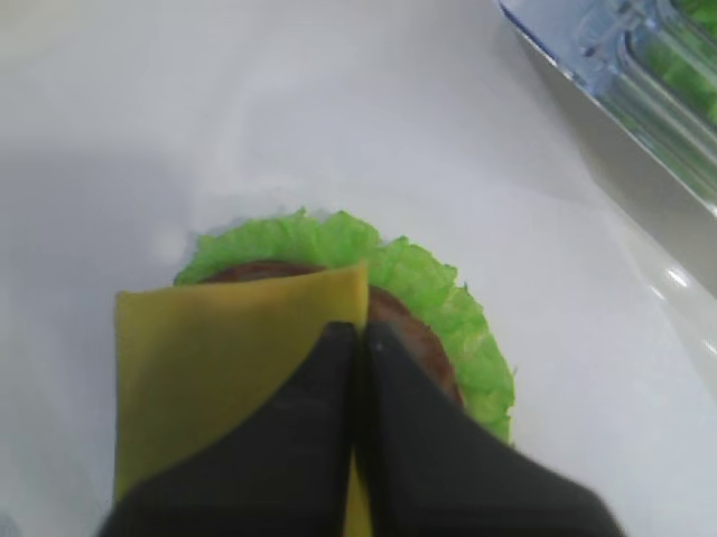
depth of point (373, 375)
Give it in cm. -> 9.3
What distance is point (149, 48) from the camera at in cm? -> 20.3
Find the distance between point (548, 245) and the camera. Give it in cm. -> 18.8
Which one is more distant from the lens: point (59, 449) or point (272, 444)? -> point (59, 449)
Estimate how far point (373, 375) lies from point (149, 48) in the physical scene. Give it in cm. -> 16.6
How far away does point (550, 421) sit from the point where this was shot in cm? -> 18.2
